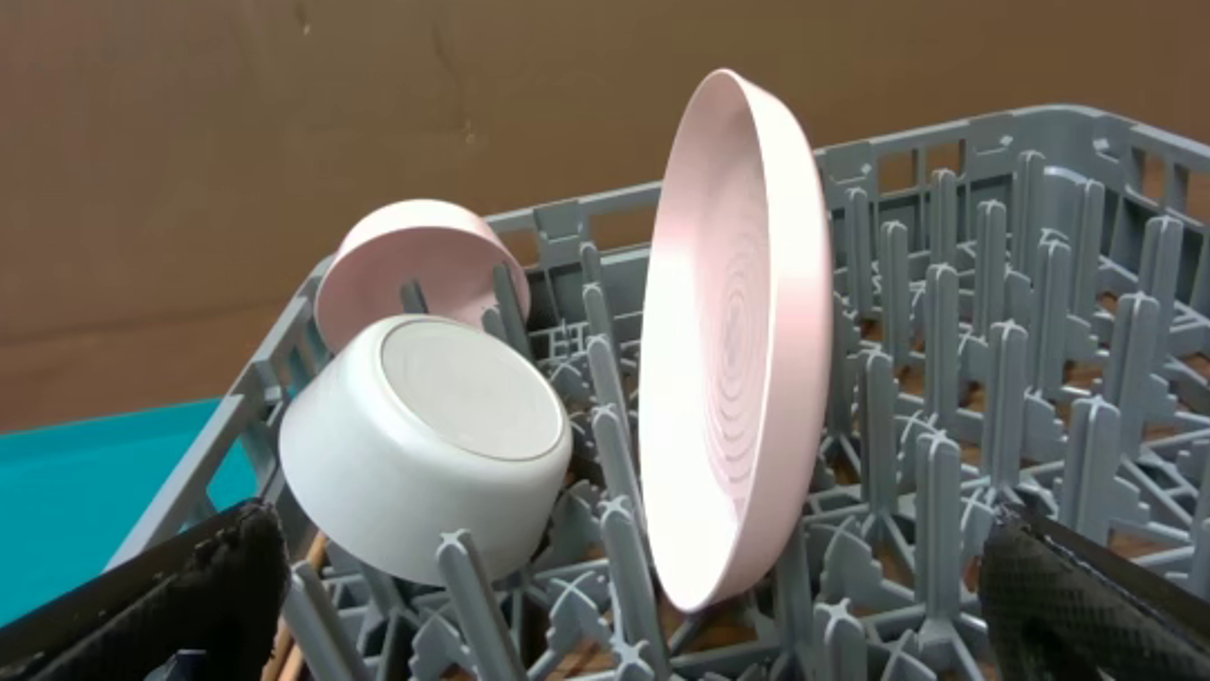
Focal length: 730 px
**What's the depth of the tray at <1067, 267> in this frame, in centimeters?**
38.6 centimeters

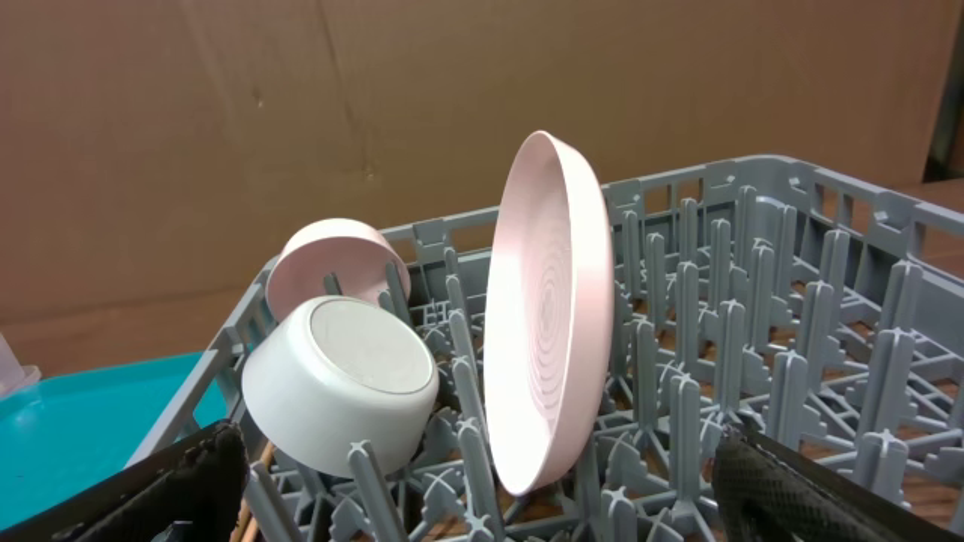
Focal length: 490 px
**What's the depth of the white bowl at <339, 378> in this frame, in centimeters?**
25.6 centimeters

